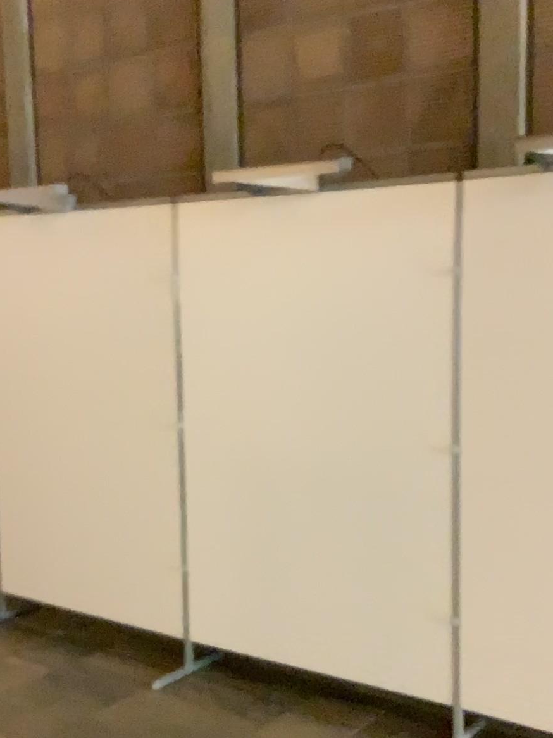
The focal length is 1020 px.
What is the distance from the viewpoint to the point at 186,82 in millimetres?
4325

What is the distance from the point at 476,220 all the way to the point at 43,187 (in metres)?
2.35

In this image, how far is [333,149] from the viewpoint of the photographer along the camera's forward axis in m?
3.90

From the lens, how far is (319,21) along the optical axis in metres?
3.89

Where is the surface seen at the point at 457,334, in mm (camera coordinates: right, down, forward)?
(599, -114, 3394)

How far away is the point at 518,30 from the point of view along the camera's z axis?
3409mm

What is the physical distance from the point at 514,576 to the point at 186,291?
66.0 inches

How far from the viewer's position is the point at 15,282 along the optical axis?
184 inches

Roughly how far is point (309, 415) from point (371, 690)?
1.06 metres

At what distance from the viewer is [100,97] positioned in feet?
15.1

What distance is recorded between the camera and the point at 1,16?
501 centimetres

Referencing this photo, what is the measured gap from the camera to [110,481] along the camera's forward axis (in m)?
4.43

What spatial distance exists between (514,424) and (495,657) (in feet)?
2.62

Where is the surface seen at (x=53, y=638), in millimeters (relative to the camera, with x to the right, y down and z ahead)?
(-1003, 1211, 4565)

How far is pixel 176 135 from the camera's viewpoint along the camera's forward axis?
4.37 meters

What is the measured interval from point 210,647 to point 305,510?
83 cm

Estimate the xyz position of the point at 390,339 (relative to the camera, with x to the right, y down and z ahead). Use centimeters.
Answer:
(40, -10, 355)

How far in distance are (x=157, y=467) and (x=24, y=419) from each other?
857 mm
